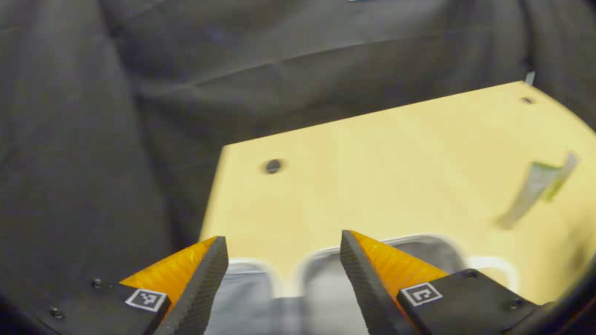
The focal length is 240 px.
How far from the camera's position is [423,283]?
3.14 inches

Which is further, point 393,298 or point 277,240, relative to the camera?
point 277,240

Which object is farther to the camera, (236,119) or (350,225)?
(236,119)

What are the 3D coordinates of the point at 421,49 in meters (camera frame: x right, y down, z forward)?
(0.459, -0.459, 0.666)

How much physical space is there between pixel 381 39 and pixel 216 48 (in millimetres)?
579

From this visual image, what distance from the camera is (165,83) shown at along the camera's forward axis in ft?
2.453

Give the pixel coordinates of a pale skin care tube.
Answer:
[533,188]

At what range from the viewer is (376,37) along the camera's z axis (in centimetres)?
66.1

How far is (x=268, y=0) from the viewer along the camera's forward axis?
58.1cm

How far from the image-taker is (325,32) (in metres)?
0.659

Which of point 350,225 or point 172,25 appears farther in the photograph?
point 172,25

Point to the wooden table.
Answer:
(397, 163)

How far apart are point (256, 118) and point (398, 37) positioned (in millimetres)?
630

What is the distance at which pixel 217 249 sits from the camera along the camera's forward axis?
124 mm

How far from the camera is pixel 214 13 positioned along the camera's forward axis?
59.4 centimetres

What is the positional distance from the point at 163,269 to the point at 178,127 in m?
0.924

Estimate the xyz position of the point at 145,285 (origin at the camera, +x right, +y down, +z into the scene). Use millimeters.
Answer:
(-64, 62, 75)

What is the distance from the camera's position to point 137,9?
1.740ft

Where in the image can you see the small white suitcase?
(279, 324)

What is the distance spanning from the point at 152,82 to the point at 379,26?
0.881 meters
